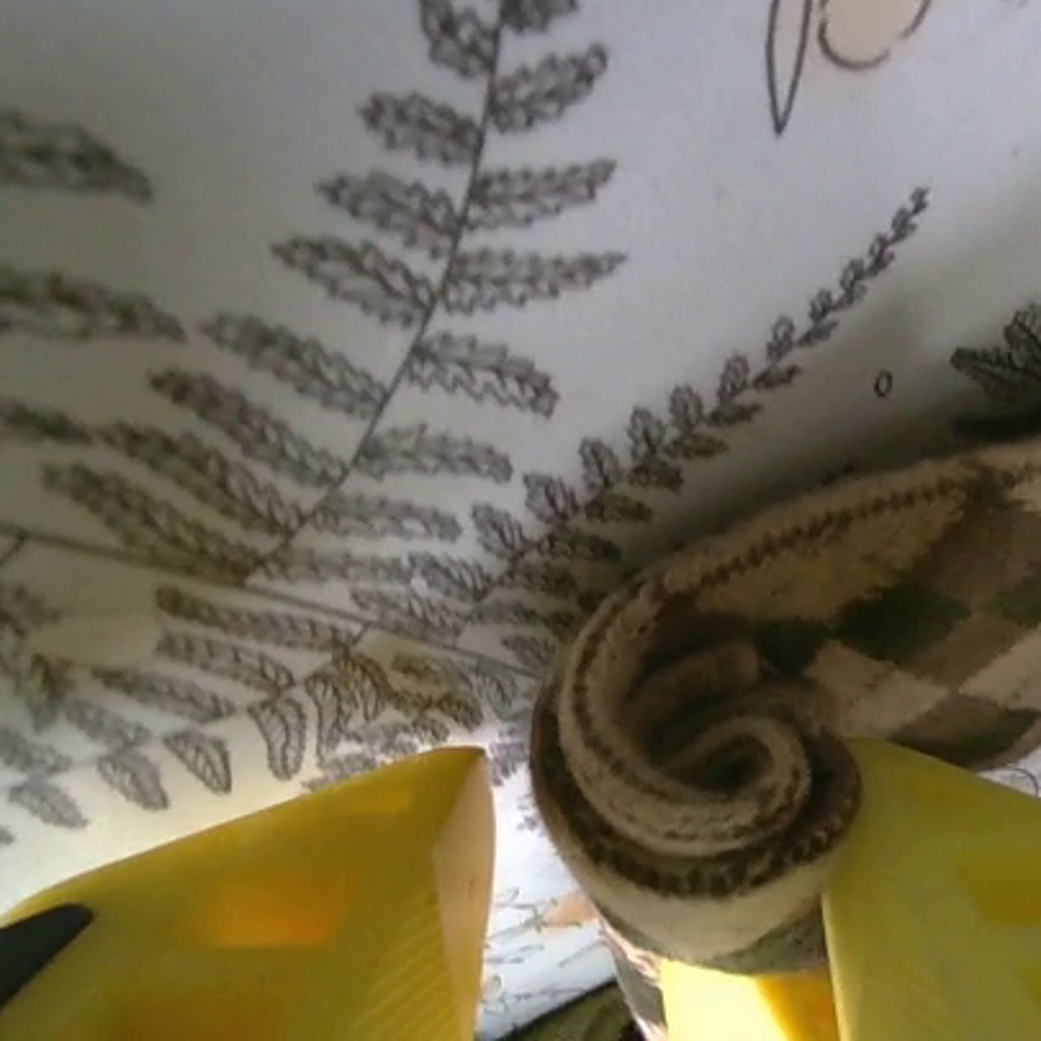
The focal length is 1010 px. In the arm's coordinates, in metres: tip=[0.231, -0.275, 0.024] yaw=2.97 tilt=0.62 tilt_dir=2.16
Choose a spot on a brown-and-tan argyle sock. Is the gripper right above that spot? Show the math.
Brown-and-tan argyle sock: at (1039, 541)
Where the gripper would land: (655, 792)
Gap right in the picture: about 0.039 m
Gap up in the picture: about 0.018 m
Picture right, in the arm's axes = (cos(yaw), sin(yaw)) = (cos(2.97), sin(2.97)) = (-0.985, 0.171)
Picture up, in the arm's axes = (-sin(yaw), cos(yaw)) = (-0.171, -0.985)
Move = gap right * picture right + gap up * picture up = 0.039 * (-0.985, 0.171) + 0.018 * (-0.171, -0.985) = (-0.041, -0.011) m
Target = tip + move = (0.231, -0.275) + (-0.041, -0.011) = (0.190, -0.286) m
Distance to move = sqrt((-0.041)^2 + (-0.011)^2) = 0.042 m
Lined up (within 0.02 m)? 0.042 >= 0.02, so no
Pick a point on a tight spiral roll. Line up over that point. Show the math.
Tight spiral roll: at (692, 774)
Where the gripper would land: (655, 792)
Gap right in the picture: about 0.002 m
Gap up in the picture: about 0.011 m
Picture right, in the arm's axes = (cos(yaw), sin(yaw)) = (cos(2.97), sin(2.97)) = (-0.985, 0.171)
Picture up, in the arm's axes = (-sin(yaw), cos(yaw)) = (-0.171, -0.985)
Move = gap right * picture right + gap up * picture up = 0.002 * (-0.985, 0.171) + 0.011 * (-0.171, -0.985) = (-0.004, -0.010) m
Target = tip + move = (0.231, -0.275) + (-0.004, -0.010) = (0.227, -0.285) m
Distance to move = sqrt((-0.004)^2 + (-0.010)^2) = 0.011 m
Lined up before moving (within 0.02 m)? 0.011 < 0.02, so yes
